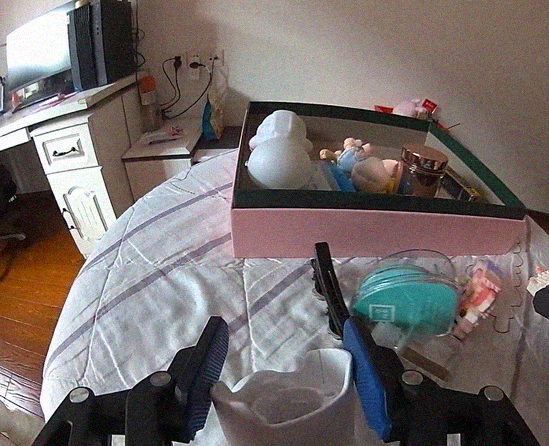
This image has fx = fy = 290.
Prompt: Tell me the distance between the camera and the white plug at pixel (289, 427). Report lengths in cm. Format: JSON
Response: {"value_cm": 7.3}

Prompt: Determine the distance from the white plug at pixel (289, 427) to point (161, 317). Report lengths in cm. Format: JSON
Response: {"value_cm": 11.9}

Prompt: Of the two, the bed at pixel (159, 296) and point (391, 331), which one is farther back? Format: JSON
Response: {"value": "bed at pixel (159, 296)"}

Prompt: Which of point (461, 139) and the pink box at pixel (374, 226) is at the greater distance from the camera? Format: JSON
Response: {"value": "point (461, 139)"}

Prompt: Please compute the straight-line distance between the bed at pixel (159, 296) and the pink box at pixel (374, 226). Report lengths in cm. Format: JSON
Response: {"value_cm": 15.7}

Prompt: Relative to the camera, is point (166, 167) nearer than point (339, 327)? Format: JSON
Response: {"value": false}

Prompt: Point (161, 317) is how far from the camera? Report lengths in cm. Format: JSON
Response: {"value_cm": 16.4}

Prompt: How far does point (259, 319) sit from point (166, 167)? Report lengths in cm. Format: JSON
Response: {"value_cm": 99.0}

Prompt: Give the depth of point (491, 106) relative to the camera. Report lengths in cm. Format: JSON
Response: {"value_cm": 117.7}

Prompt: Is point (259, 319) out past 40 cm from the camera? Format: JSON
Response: {"value": false}

